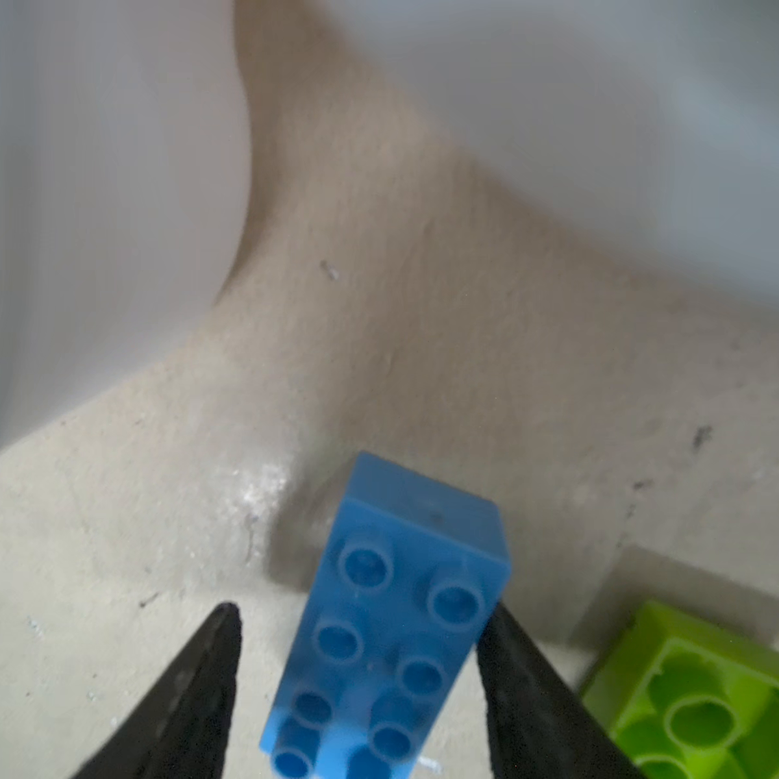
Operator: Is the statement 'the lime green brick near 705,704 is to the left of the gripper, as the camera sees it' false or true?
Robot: false
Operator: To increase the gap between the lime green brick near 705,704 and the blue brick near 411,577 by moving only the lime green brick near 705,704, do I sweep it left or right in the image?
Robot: right
